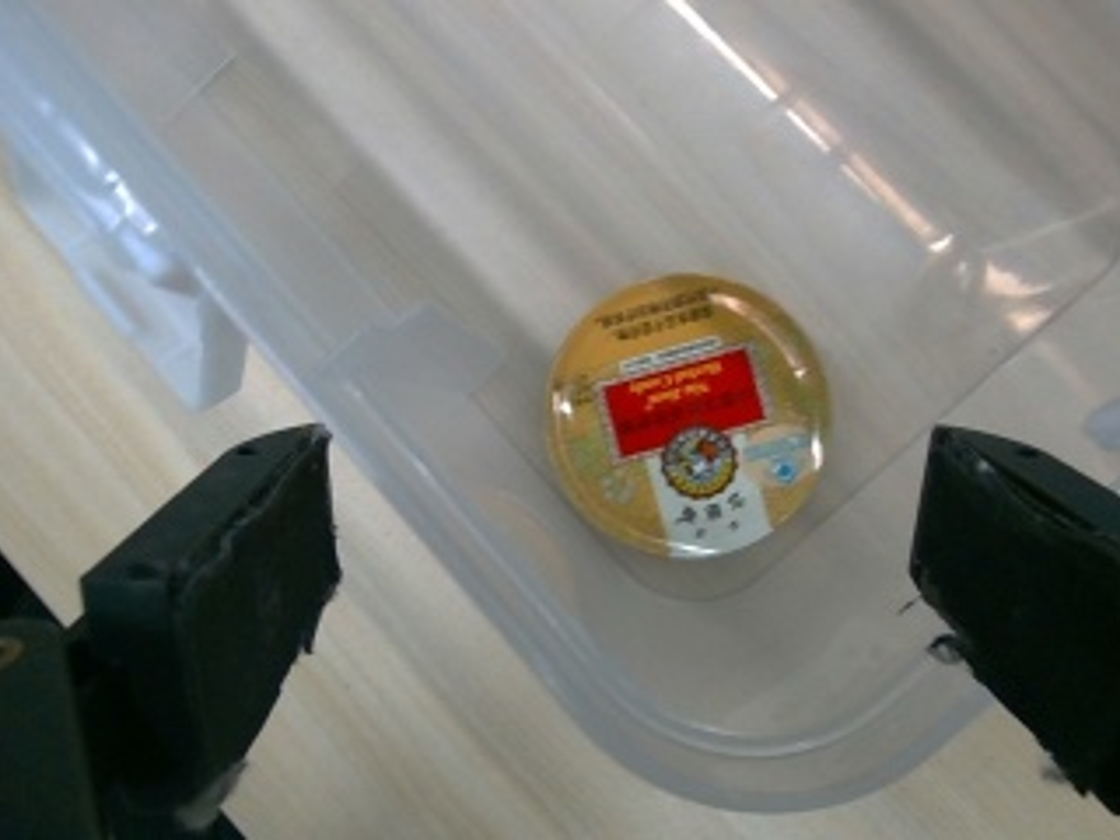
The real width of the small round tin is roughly 2.6 in.
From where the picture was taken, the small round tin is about 7.2 in away.
